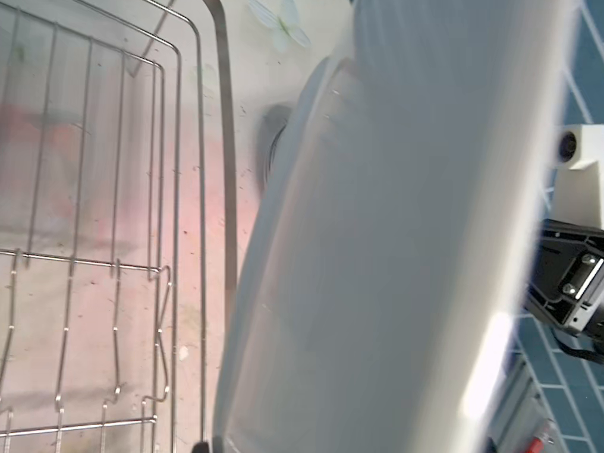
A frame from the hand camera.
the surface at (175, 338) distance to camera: 344 mm.
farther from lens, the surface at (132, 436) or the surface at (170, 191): The surface at (170, 191).
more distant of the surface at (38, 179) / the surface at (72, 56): The surface at (72, 56).
